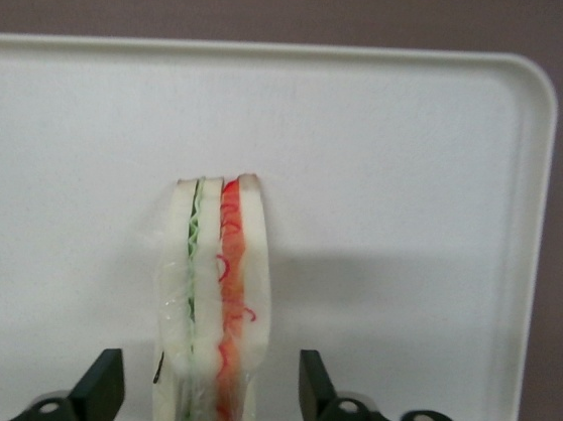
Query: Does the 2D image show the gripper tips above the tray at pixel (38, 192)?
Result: No.
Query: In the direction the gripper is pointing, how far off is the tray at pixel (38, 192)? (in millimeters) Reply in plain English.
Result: The forward offset of the tray at pixel (38, 192) from the gripper's fingertips along the gripper's axis is 71 millimeters.
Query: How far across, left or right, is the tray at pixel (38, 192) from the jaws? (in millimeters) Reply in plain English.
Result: Seen from the wrist camera, the tray at pixel (38, 192) is offset from the fingertips by 104 millimeters left.
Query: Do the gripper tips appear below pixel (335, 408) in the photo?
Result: No.
